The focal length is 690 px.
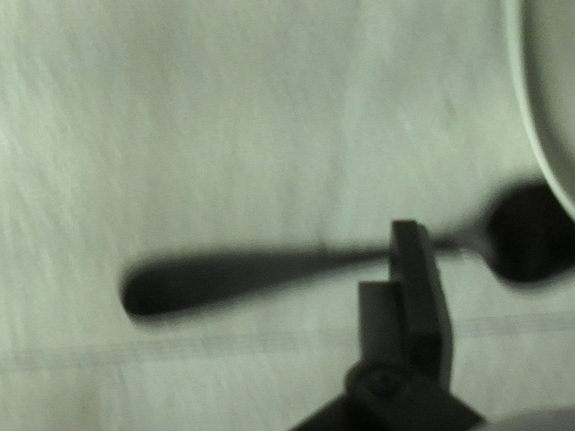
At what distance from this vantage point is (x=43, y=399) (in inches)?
9.97

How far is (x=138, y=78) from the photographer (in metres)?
0.209

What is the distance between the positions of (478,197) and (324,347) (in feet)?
0.278

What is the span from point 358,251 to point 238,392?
2.95 inches

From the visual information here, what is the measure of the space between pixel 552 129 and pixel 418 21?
7.3cm

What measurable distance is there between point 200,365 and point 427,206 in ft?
0.342

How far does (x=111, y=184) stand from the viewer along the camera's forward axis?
0.222 metres

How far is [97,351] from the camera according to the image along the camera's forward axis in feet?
0.820

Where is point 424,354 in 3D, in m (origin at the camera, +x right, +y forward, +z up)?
(0.022, 0.112, -0.022)

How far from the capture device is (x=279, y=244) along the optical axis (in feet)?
0.820

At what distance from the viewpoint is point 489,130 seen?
0.252 meters

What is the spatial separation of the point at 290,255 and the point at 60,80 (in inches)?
3.79

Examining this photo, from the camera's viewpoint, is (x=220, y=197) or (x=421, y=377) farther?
(x=220, y=197)

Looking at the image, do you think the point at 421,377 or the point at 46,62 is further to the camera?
the point at 46,62

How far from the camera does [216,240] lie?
24.2cm

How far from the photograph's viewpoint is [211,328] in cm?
25.9

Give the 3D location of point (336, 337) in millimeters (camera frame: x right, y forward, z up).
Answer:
(20, 279, -49)

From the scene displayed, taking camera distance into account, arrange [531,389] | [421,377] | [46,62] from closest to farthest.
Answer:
1. [421,377]
2. [46,62]
3. [531,389]

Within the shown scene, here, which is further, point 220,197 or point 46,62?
point 220,197

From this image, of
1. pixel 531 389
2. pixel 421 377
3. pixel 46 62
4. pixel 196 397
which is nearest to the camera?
pixel 421 377

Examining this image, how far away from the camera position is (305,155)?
0.236m

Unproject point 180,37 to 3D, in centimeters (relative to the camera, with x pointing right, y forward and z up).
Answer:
(-3.0, 20.7, 5.1)

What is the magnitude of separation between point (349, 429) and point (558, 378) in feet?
0.864
